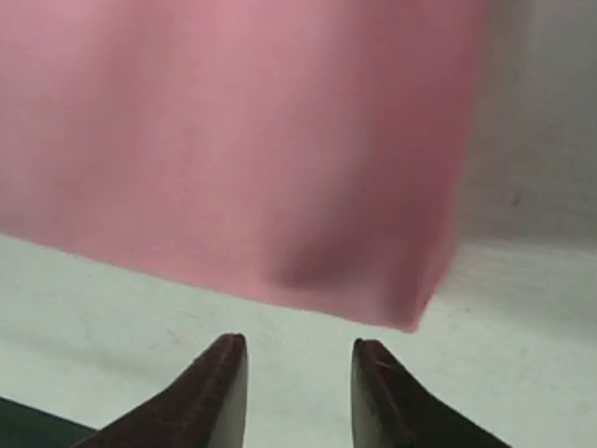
Prompt: Tell me how much more distant the spot at pixel x=571, y=58 is than the spot at pixel x=151, y=445. In mm, please.
Response: The spot at pixel x=571, y=58 is 32mm farther back.

Prompt: Which is nearer to us in this shot, the spot at pixel x=226, y=153 or the spot at pixel x=77, y=314?
Response: The spot at pixel x=226, y=153 is closest.

Prompt: From where this photo was taken, how far away is the spot at pixel x=377, y=359, in mm?
Response: 122mm, roughly.

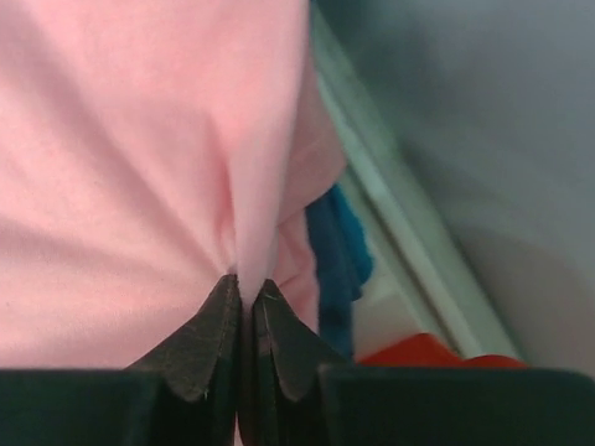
Prompt: Tell me how much more distant the spot at pixel x=387, y=105 is than the spot at pixel x=57, y=311. In mm, please.
Response: The spot at pixel x=387, y=105 is 67mm farther back.

Prompt: Which is nearer to us in this shot, the spot at pixel x=332, y=112 or the spot at pixel x=190, y=153?
Response: The spot at pixel x=190, y=153 is closest.

Prompt: From where this photo was taken, how far away is the spot at pixel x=123, y=47, in mm?
Response: 152mm, roughly.

